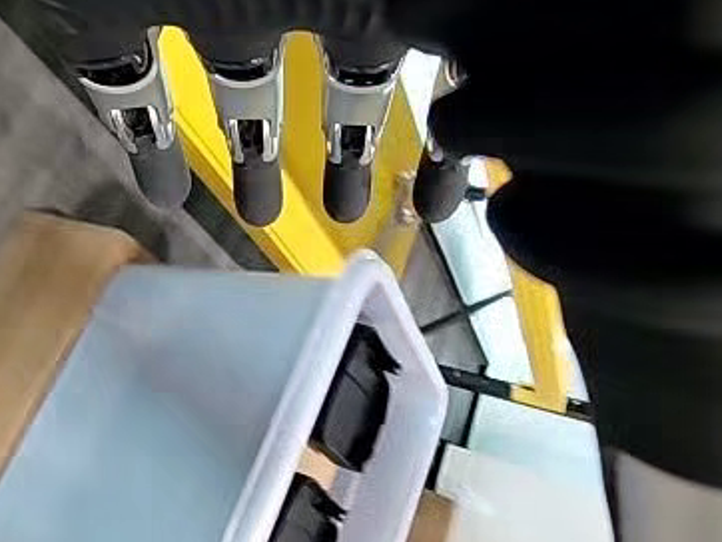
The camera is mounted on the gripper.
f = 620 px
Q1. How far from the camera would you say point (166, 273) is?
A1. approximately 0.601m

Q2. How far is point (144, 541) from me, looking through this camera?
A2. approximately 0.448m

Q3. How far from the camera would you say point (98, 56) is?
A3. approximately 0.111m

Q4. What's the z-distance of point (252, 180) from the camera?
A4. approximately 0.178m

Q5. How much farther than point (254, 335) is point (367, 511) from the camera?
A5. approximately 0.259m

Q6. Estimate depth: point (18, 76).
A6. approximately 0.637m

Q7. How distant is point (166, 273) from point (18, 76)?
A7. approximately 0.263m

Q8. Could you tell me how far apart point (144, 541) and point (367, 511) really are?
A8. approximately 0.384m

